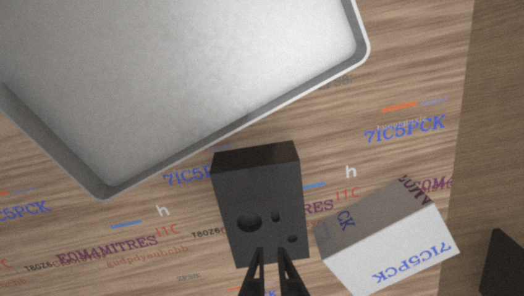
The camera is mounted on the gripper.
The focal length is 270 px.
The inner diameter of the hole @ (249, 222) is 2.1 cm.
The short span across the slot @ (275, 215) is 0.7 cm.
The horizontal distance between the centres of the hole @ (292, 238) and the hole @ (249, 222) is 4.2 cm.
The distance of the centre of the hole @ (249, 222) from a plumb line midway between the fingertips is 2.3 cm.
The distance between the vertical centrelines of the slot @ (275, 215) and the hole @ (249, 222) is 2.2 cm.
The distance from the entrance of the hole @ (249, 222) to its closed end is 0.8 cm.
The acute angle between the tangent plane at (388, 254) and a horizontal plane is 0°.
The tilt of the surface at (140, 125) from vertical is 90°.
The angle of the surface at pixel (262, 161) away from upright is 0°.
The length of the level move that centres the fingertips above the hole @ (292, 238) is 4.6 cm.
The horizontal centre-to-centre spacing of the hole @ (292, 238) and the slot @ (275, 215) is 3.1 cm.
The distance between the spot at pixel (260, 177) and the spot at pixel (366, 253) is 12.1 cm.
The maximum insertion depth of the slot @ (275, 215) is 0.5 cm.
